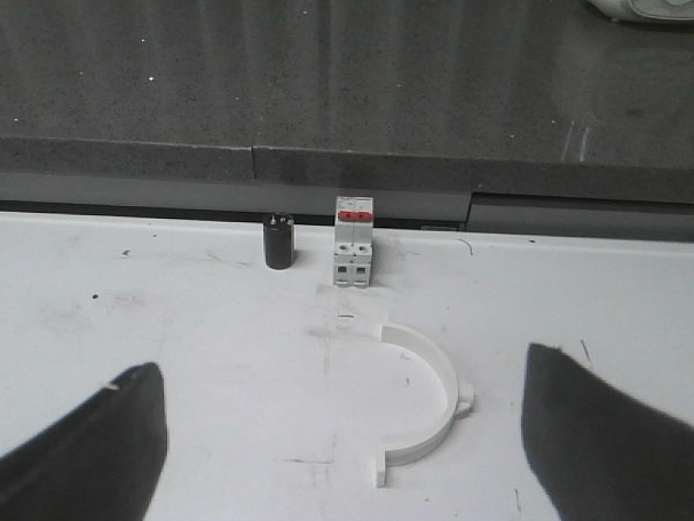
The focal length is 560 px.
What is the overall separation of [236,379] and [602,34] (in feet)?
2.380

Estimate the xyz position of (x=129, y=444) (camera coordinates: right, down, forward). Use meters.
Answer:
(-0.038, 0.032, 0.099)

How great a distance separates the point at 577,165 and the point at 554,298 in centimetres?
12.9

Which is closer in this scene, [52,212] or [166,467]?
[166,467]

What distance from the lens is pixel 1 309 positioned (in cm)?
50.4

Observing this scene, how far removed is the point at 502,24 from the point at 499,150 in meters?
0.389

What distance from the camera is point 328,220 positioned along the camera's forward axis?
623mm

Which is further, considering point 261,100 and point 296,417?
point 261,100

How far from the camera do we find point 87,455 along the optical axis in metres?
0.085

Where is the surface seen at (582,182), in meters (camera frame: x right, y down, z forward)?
(0.230, -0.076, 0.558)

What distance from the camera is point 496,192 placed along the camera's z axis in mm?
590

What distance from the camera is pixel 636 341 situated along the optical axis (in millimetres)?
505

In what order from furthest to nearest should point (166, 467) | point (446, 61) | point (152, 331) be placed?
point (446, 61), point (152, 331), point (166, 467)

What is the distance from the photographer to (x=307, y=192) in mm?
598

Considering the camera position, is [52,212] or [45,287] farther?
[52,212]

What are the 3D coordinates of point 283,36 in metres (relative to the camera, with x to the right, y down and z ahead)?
(-0.089, -0.316, 0.789)

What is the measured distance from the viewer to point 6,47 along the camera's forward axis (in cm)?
72.1

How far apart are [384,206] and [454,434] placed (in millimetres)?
264

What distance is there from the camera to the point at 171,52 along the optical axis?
728mm

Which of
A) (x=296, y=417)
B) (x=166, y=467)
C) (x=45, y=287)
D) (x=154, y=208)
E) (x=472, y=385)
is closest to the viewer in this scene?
(x=166, y=467)

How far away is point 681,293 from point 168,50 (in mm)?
658

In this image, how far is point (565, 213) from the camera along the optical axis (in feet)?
1.979
